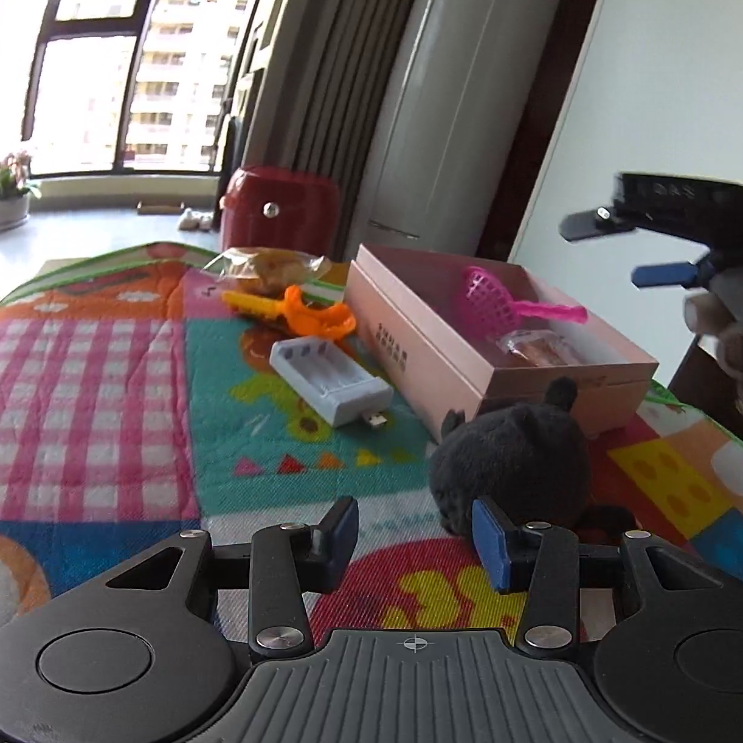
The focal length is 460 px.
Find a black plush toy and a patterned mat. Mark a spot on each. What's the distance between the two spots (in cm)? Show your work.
Black plush toy: at (510, 460), depth ~ 19.3 cm
Patterned mat: at (78, 383), depth ~ 22.5 cm
Offset in the image plane ~ 25.1 cm
Depth offset = 22.5 - 19.3 = 3.2 cm
Straight-line distance = sqrt(offset in the image plane**2 + depth offset**2) = sqrt(25.1**2 + 3.2**2) = 25.3 cm
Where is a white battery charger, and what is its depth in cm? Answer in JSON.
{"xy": [331, 377], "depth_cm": 29.3}
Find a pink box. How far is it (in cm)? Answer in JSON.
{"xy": [443, 358], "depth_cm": 27.5}
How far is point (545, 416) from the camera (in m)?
0.210
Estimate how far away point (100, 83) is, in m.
1.725
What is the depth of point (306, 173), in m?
0.970
